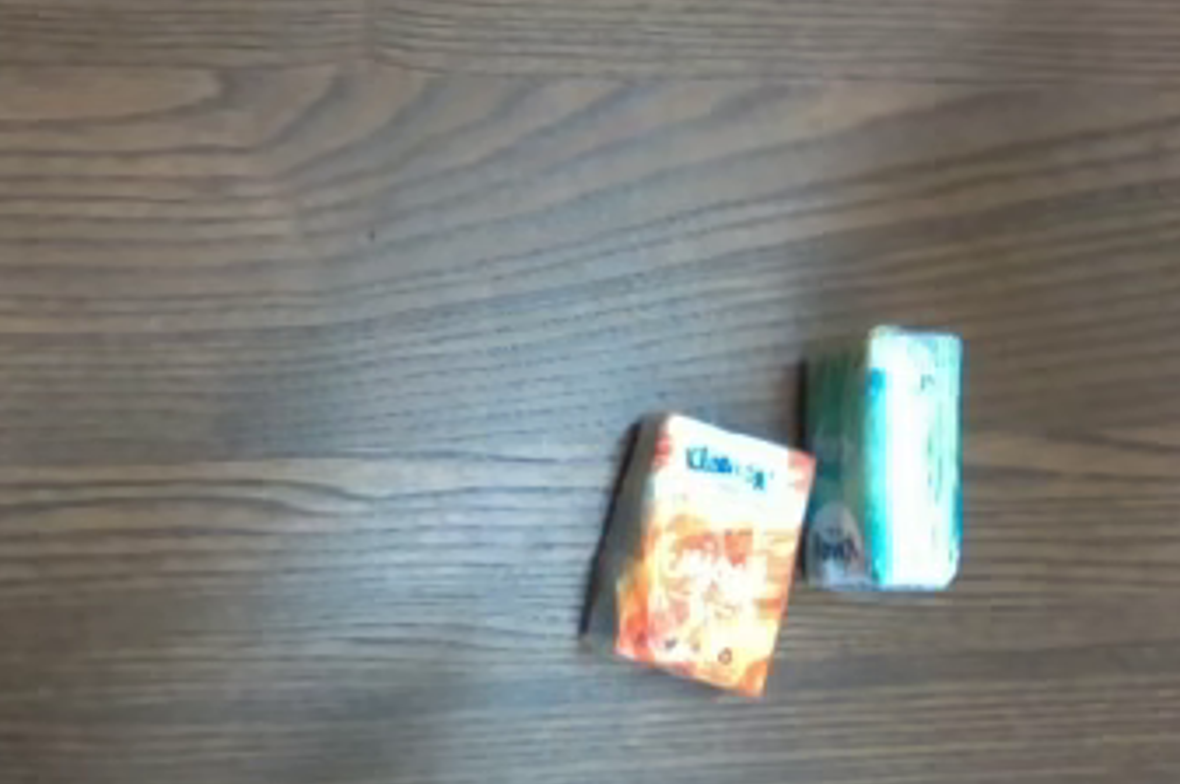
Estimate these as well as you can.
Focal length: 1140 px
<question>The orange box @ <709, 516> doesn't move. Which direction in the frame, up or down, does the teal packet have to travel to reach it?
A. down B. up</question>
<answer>A.</answer>
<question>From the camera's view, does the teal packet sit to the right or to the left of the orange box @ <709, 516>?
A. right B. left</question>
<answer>A.</answer>
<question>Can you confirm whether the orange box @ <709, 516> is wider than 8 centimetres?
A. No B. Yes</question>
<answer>A.</answer>
